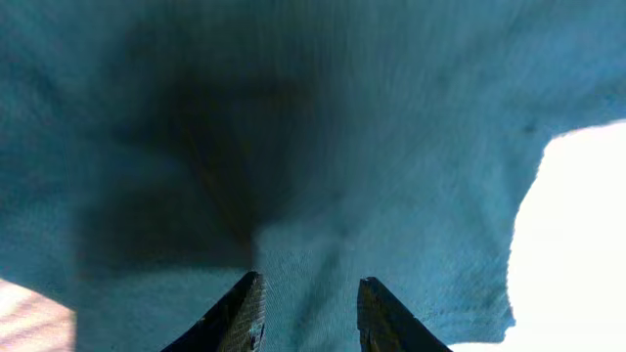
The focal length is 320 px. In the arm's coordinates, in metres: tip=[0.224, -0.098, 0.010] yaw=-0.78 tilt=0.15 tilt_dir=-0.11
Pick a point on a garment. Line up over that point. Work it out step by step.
Garment: pixel (298, 141)
Spot straight below the gripper: (305, 248)
Gap right in the image: about -0.002 m
Gap up in the image: about 0.040 m
Image right, in the arm's axes = (cos(yaw), sin(yaw)) = (cos(-0.78), sin(-0.78)) = (0.711, -0.703)
Image up, in the arm's axes = (-sin(yaw), cos(yaw)) = (0.703, 0.711)
Move = gap right * image right + gap up * image up = -0.002 * (0.711, -0.703) + 0.040 * (0.703, 0.711) = (0.027, 0.030) m
New position = tip + move = (0.224, -0.098) + (0.027, 0.030) = (0.251, -0.068) m
Length of the move = sqrt(0.027^2 + 0.030^2) = 0.040 m
Lined up to begin with (within 0.02 m)? 0.040 >= 0.02, so no
